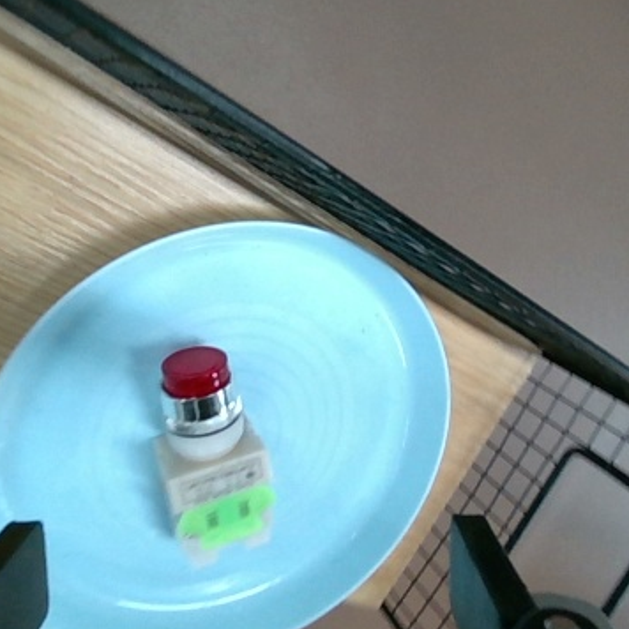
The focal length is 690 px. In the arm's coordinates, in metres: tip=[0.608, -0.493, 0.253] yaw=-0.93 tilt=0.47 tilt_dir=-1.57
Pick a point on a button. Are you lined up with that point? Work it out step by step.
Button: pixel (207, 453)
Going straight down, the gripper lands at: (179, 390)
Offset right in the image ≈ 0.007 m
Offset up in the image ≈ -0.025 m
Image right, in the arm's axes = (cos(yaw), sin(yaw)) = (cos(-0.93), sin(-0.93)) = (0.598, -0.802)
Image up, in the arm's axes = (-sin(yaw), cos(yaw)) = (0.802, 0.598)
Move = offset right * image right + offset up * image up = 0.007 * (0.598, -0.802) + (-0.025) * (0.802, 0.598) = (-0.016, -0.021) m
Target = tip + move = (0.608, -0.493) + (-0.016, -0.021) = (0.592, -0.514) m
Length of the move = sqrt((-0.016)^2 + (-0.021)^2) = 0.026 m
Lined up (within 0.02 m)? 0.026 >= 0.02, so no
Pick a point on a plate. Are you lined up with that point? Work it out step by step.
Plate: pixel (325, 356)
Going straight down, the gripper lands at: (179, 390)
Offset right in the image ≈ 0.065 m
Offset up in the image ≈ -0.012 m (as if seen from straight overhead; perspective puts the point's pixel above the landing spot)
Image right, in the arm's axes = (cos(yaw), sin(yaw)) = (cos(-0.93), sin(-0.93)) = (0.598, -0.802)
Image up, in the arm's axes = (-sin(yaw), cos(yaw)) = (0.802, 0.598)
Move = offset right * image right + offset up * image up = 0.065 * (0.598, -0.802) + (-0.012) * (0.802, 0.598) = (0.029, -0.059) m
Target = tip + move = (0.608, -0.493) + (0.029, -0.059) = (0.637, -0.552) m
Length of the move = sqrt(0.029^2 + (-0.059)^2) = 0.066 m
Lined up (within 0.02 m)? 0.066 >= 0.02, so no
